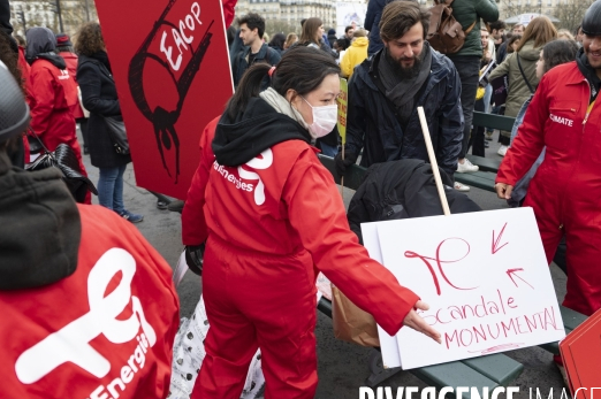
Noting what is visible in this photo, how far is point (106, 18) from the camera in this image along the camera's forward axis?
362 centimetres

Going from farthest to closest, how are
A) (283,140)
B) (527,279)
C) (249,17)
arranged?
(249,17) > (527,279) > (283,140)

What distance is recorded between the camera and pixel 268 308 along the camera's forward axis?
6.48 ft

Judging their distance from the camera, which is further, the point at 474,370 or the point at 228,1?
the point at 228,1

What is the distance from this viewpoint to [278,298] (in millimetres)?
1971

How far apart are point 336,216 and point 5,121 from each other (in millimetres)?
1048

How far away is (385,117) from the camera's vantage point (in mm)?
3149

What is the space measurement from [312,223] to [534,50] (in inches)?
203

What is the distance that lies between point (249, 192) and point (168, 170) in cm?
205

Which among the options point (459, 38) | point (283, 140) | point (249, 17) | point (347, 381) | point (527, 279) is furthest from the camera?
point (249, 17)

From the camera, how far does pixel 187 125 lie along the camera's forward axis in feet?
11.3

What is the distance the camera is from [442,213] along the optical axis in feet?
8.03

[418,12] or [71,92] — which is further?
[71,92]

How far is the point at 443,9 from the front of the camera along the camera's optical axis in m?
4.46

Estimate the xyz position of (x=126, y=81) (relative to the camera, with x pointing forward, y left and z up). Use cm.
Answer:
(373, 127, 87)

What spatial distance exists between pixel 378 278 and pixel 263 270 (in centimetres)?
53

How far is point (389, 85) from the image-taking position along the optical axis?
304 cm

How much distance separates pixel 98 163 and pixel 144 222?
2.76ft

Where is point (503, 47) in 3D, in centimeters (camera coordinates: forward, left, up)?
(881, -358, 268)

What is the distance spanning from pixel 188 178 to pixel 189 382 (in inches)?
61.3

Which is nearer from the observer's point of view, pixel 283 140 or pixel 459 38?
pixel 283 140

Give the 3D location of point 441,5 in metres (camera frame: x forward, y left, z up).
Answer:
(4.46, -1.26, 1.73)

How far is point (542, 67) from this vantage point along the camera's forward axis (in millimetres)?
3666
